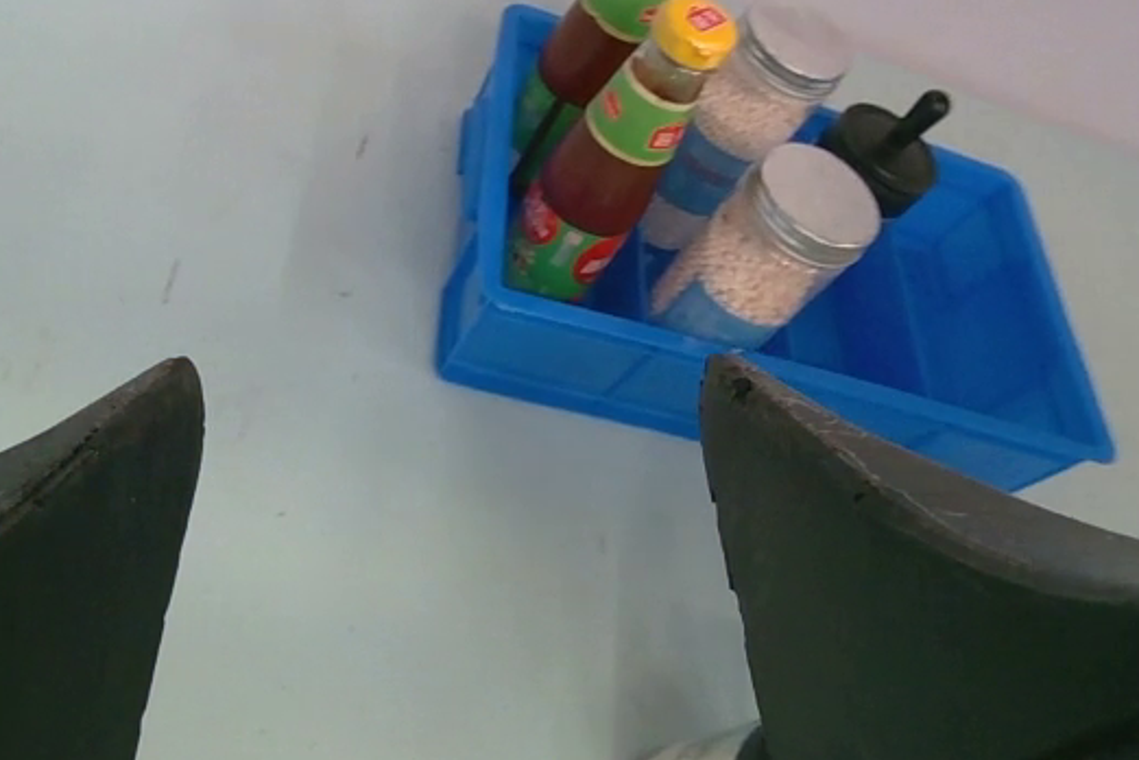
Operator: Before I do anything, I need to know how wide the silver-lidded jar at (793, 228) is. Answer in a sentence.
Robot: The real-world width of the silver-lidded jar at (793, 228) is close to 55 mm.
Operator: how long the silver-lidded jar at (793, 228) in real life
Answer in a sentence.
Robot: The longest measurement of the silver-lidded jar at (793, 228) is around 98 mm.
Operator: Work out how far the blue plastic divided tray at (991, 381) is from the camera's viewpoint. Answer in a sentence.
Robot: From where the picture was taken, the blue plastic divided tray at (991, 381) is about 550 mm away.
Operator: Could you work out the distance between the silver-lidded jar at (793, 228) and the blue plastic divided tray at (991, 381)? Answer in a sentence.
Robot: In the real scene, the silver-lidded jar at (793, 228) and the blue plastic divided tray at (991, 381) are separated by 261 mm, point to point.
